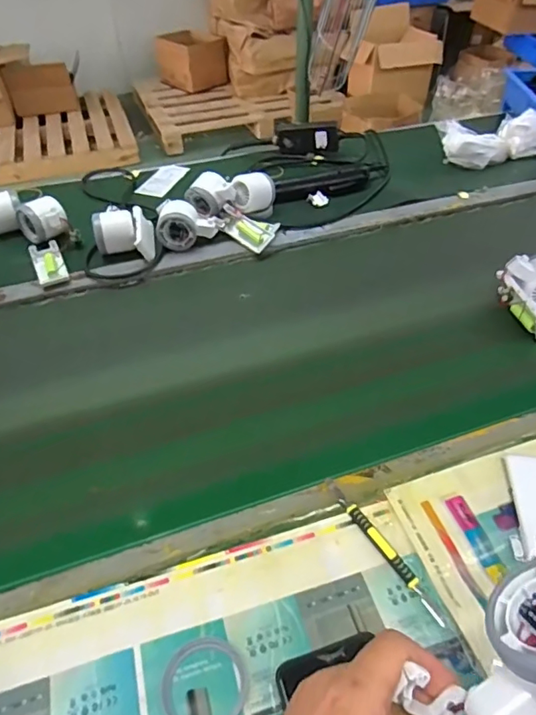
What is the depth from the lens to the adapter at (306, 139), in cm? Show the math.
Edges: (275, 140), (339, 137)
Physical span across the line of sight ≈ 12.6 cm
Apparent span = √((339 − 275)² + (140 − 137)²) = 64 px
Focal length ≈ 510 px
Depth = focal length × physical span / apparent span = 510 × 12.6 / 64 = 100.4 cm
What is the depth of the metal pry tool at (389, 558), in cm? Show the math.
Edges: (327, 481), (444, 622)
Physical span across the line of sight ≈ 15.3 cm
Apparent span = √((444 − 327)² + (622 − 481)²) = 183 px
Depth = focal length × physical span / apparent span = 510 × 15.3 / 183 = 42.6 cm
